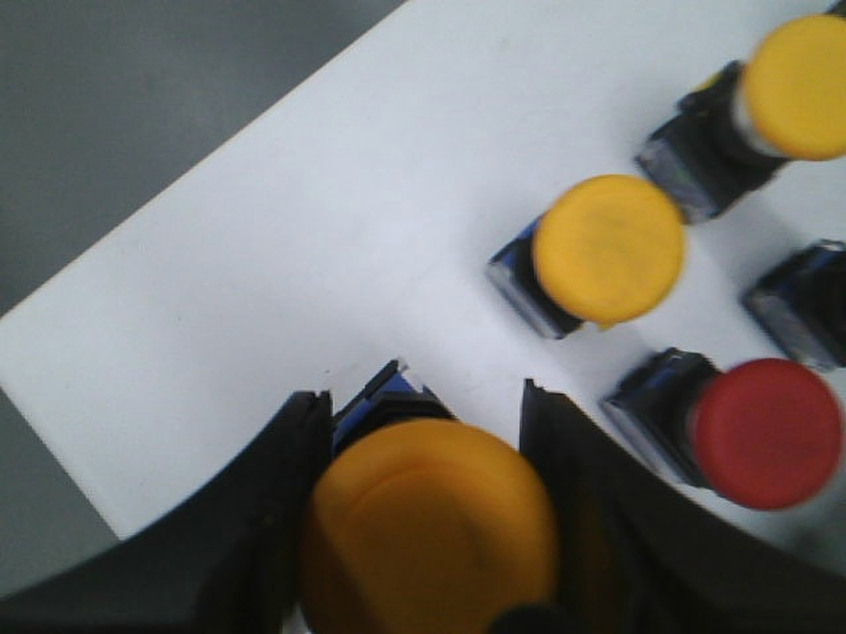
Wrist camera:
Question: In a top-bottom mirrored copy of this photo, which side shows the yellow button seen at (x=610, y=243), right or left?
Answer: Right.

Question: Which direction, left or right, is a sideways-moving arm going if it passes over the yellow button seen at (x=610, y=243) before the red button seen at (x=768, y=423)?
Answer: Right.

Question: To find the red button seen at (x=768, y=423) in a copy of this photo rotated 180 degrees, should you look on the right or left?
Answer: Left.

